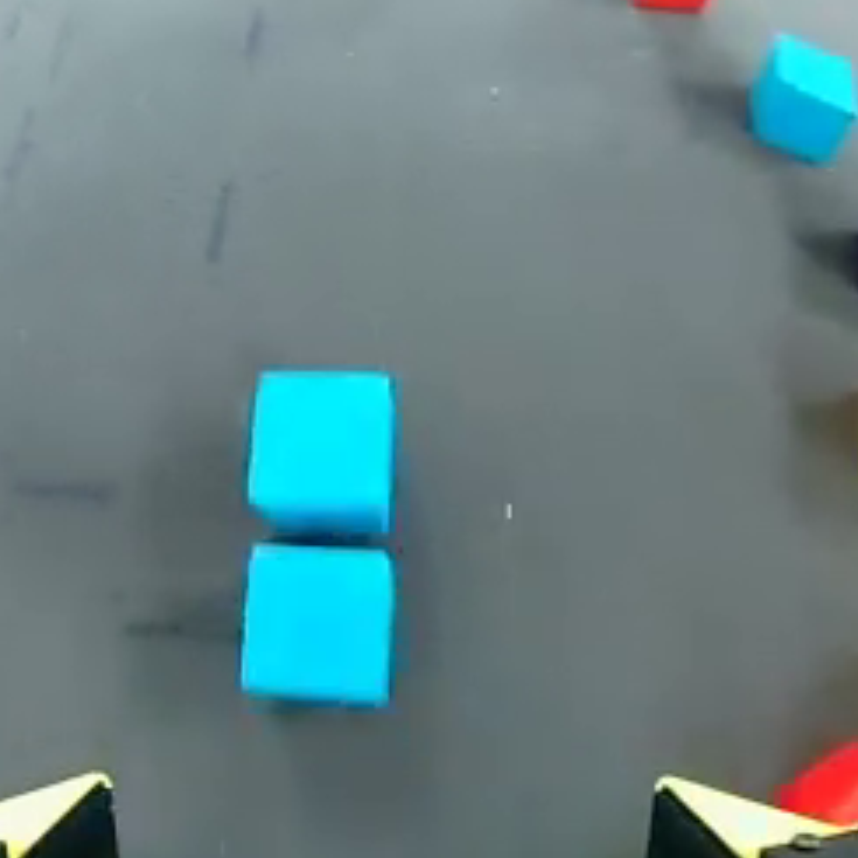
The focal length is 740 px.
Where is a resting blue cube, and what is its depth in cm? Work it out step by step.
Location: (320, 471)
Opposite edges: (322, 372), (322, 534)
Span in pixels = 534 − 372 = 162 px
Physical span ≈ 3.6 cm
Distance = focal length × physical span ÷ span in pixels = 740 × 3.6 ÷ 162 = 16.4 cm
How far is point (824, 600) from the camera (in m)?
0.177
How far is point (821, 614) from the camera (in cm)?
17.6
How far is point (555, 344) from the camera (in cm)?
19.6
